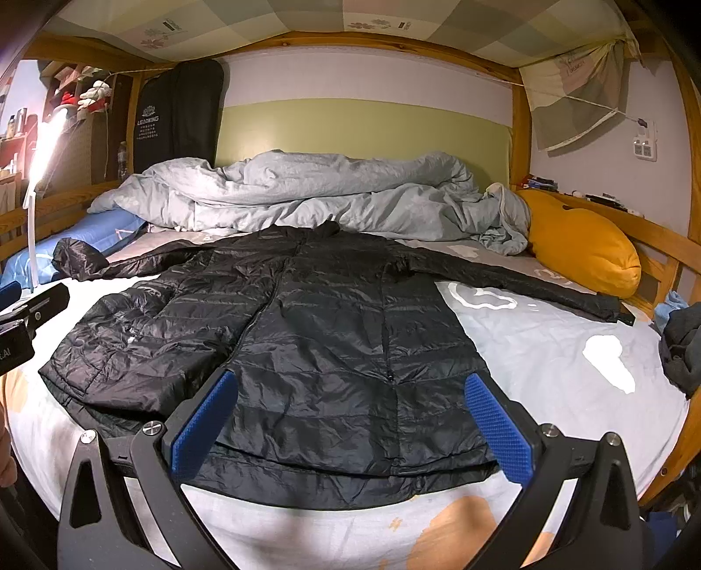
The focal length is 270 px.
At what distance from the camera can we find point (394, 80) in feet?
3.118

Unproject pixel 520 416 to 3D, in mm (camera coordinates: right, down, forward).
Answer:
(56, 40, 69)

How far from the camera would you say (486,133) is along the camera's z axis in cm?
105.2

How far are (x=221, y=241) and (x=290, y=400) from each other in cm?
61.9

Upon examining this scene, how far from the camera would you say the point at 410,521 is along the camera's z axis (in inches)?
5.33

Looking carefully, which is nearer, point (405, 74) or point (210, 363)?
point (210, 363)

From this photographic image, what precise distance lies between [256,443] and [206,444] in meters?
0.122

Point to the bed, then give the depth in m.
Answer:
(569, 351), 0.283 m

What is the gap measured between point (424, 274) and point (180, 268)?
20.17 inches

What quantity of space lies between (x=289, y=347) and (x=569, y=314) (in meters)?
0.492

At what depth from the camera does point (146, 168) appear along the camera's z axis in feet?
3.251

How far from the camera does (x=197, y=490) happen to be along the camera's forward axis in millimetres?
139

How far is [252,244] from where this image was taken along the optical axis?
0.670 meters

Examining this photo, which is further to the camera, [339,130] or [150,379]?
[339,130]

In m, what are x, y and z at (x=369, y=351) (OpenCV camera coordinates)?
(0.022, 0.063, 0.289)

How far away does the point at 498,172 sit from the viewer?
1141 mm

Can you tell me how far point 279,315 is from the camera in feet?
1.080

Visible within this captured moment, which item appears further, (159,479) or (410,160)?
(410,160)

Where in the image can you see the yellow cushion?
(582, 246)
